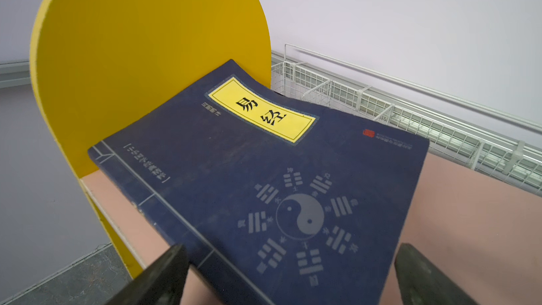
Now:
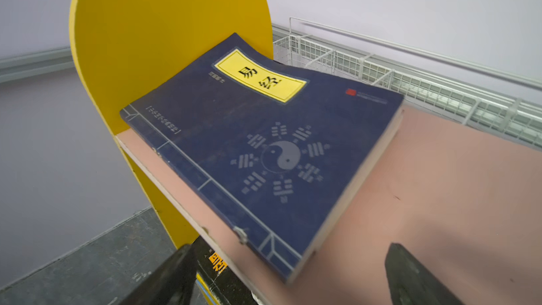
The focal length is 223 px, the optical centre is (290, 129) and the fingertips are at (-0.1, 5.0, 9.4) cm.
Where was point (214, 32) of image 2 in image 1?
[206, 58]
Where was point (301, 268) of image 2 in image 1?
out of view
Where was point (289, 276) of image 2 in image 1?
out of view
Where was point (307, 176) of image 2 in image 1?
[338, 245]
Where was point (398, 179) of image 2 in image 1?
[428, 243]
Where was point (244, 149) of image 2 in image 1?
[253, 204]
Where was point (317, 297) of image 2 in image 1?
out of view
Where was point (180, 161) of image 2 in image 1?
[171, 223]
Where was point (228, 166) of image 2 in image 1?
[235, 230]
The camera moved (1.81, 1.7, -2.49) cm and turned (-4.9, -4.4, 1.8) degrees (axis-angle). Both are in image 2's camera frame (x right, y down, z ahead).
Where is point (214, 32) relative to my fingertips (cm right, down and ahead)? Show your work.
Match in image 1: (206, 58)
Lens distortion: small
With the camera's turn undone = (206, 58) rotated by (4.9, 4.4, -1.8) degrees = (220, 41)
Disparity in y = 41 - 32 = 9 px, too small to triangulate
Depth by eye ~ 22.5 cm
Right of the camera ~ -7.8 cm
Down from the camera ~ -9.2 cm
From the fingertips = (right, down, depth) - fingertips = (-7.8, -9.2, 22.5) - (-0.1, 5.0, 9.4) = (-7.7, -14.2, 13.1) cm
Would the fingertips close on that exact spot? no
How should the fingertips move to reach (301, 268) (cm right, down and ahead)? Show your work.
Match in image 1: out of view, so can't triangulate
Depth by eye ~ 10.7 cm
Right of the camera ~ 0.5 cm
Down from the camera ~ 6.3 cm
From the fingertips = (right, down, depth) - fingertips = (0.5, 6.3, 10.7) - (-0.1, 5.0, 9.4) = (0.6, 1.3, 1.3) cm
Would the fingertips close on that exact spot? maybe
